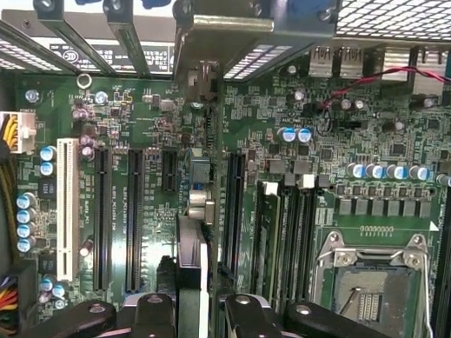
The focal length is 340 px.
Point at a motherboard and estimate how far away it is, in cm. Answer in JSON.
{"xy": [318, 205], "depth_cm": 21.8}
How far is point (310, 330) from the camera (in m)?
0.093
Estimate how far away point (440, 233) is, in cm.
22.3
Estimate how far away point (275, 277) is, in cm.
21.8
